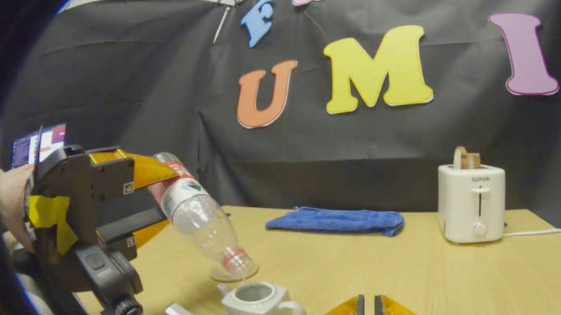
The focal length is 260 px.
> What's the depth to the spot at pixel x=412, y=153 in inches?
24.9
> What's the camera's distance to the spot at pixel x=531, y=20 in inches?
13.4
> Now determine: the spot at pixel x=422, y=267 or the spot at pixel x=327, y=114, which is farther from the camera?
spot at pixel x=327, y=114
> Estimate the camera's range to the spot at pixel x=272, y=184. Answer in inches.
38.9
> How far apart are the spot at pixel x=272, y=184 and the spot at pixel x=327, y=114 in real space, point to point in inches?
14.5
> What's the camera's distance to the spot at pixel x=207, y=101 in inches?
54.1
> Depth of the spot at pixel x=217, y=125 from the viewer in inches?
49.2
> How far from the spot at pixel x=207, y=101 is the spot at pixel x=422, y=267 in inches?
53.4
